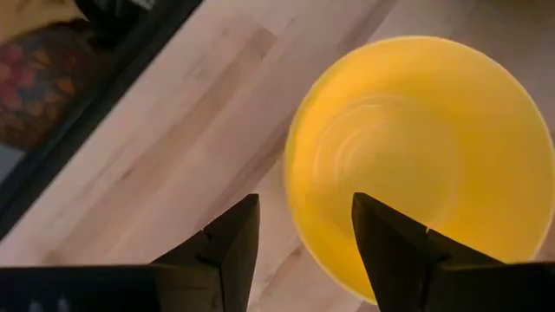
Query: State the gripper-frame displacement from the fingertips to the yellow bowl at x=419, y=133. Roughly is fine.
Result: From the current fingertip position, the yellow bowl is reached by moving 7 cm right, 1 cm up and 6 cm forward.
